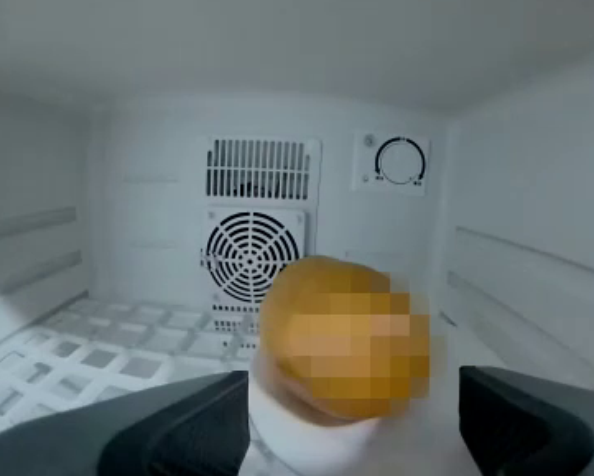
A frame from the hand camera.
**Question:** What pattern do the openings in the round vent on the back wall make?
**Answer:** They form concentric rings divided by spokes that spread out from the centre.

**Question:** For this image, determine the depth of the fan grille near (250, 254). Measure in cm. A rough figure will do. Leave out the unit.
**Answer:** 20

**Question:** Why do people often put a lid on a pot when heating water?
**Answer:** A lid keeps heat in, so the water boils faster.

**Question:** What's the distance to the spot at pixel (514, 364) from the camera position in cm? A rough figure will do. Leave out the unit.
**Answer:** 9

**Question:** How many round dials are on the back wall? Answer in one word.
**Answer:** One

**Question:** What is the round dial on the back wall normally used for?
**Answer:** adjusting a setting, such as temperature

